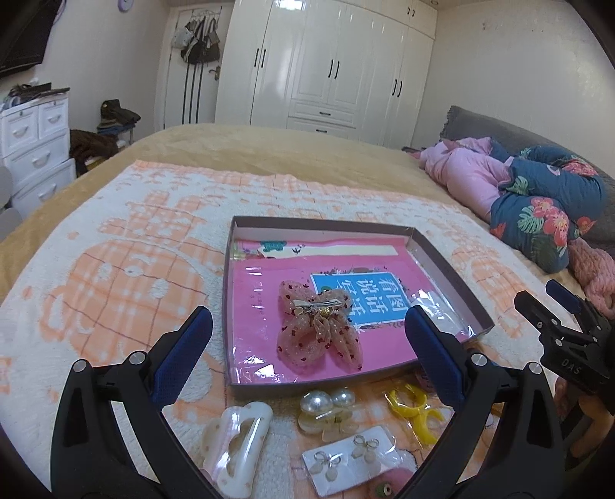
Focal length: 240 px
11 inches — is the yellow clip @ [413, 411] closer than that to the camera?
yes

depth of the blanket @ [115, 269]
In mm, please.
221 millimeters

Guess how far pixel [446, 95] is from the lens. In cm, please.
189.3 centimeters

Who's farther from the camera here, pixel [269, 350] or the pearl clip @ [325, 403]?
pixel [269, 350]

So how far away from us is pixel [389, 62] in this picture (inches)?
79.2 inches

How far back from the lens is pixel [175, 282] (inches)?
9.2 inches

